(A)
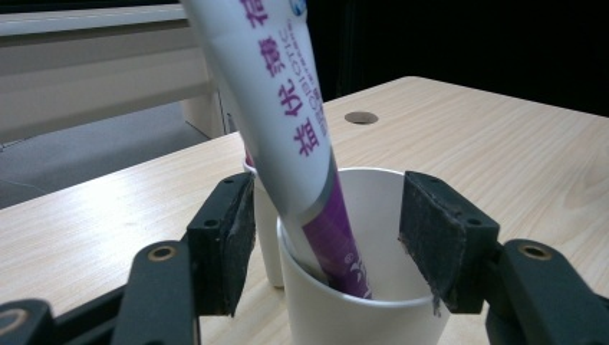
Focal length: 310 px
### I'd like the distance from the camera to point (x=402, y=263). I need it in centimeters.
around 17.2 centimeters

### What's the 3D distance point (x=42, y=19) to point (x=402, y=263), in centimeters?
around 149.2 centimeters

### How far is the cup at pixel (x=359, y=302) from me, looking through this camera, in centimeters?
around 8.2 centimeters

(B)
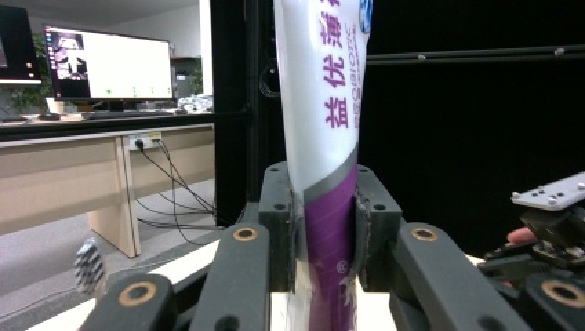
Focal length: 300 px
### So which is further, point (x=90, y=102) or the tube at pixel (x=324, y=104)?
point (x=90, y=102)

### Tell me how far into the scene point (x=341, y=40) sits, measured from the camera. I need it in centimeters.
around 8.0 centimeters

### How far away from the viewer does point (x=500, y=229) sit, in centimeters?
around 94.5 centimeters

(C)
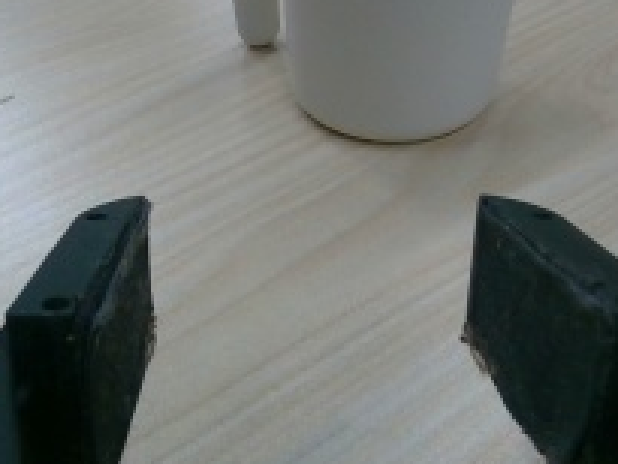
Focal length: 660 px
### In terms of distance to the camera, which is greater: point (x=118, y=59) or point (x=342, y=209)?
point (x=118, y=59)

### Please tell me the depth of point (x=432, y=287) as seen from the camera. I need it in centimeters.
around 16.6 centimeters

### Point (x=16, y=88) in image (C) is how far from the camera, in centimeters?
around 24.8 centimeters

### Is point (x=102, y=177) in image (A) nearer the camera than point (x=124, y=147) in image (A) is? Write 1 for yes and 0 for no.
1

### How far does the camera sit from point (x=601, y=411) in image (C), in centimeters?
around 7.4 centimeters

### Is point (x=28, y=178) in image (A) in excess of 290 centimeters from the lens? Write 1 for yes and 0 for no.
0

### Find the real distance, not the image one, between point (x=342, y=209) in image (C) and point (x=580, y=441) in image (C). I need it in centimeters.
around 11.7 centimeters

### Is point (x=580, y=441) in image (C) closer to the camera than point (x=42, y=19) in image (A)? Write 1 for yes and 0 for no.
1

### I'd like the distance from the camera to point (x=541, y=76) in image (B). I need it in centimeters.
around 82.2 centimeters

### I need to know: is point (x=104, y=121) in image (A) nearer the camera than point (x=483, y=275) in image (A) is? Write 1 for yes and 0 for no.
0

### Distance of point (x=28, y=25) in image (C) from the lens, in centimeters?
around 28.9 centimeters

